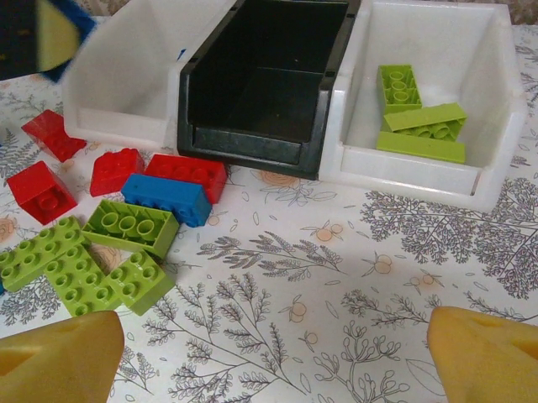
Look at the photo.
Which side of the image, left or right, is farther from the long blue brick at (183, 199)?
Right.
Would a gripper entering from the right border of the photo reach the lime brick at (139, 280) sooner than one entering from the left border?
No.
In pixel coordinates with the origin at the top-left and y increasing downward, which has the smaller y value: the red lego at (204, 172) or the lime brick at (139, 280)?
The red lego.
